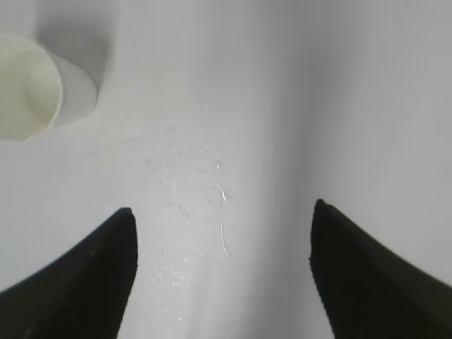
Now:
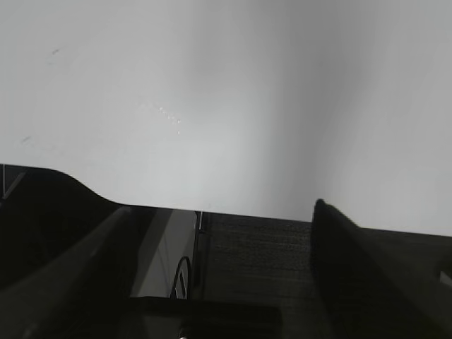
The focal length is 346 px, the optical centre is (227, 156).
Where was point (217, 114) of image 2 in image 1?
[222, 302]
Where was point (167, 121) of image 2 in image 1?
[183, 307]
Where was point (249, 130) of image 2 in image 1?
[249, 315]
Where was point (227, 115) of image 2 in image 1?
[231, 303]
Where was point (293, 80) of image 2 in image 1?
[283, 277]
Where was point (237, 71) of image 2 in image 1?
[239, 270]
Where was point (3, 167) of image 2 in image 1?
out of view
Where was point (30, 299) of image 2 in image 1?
on the gripper
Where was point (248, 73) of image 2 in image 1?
[248, 272]
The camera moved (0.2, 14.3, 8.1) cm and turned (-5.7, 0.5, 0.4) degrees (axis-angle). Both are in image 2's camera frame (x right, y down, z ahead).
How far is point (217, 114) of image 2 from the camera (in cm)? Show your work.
Same point in image 1: (222, 302)
Lens distortion: small
With the camera's turn undone = (222, 302) rotated by (5.7, -0.5, -0.4) degrees = (220, 263)
Parallax in y = 263 − 114 = 149 px
Pixels from centre = 263 − 156 = 107 px
Depth = (focal length × move down − pixels from centre × move ahead) / parallax = (346 × 14.3 − 107 × 8.1) / 149 = (4947.8 − 866.7) / 149 = 4081.1 / 149 = 27.4 cm
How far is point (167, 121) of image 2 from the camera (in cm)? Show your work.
Same point in image 1: (183, 307)
Lens distortion: small
With the camera's turn undone = (183, 307) rotated by (5.7, -0.5, -0.4) degrees = (183, 268)
Parallax in y = 268 − 121 = 147 px
Pixels from centre = 268 − 156 = 112 px
Depth = (focal length × move down − pixels from centre × move ahead) / parallax = (346 × 14.3 − 112 × 8.1) / 147 = (4947.8 − 907.2) / 147 = 4040.6 / 147 = 27.5 cm
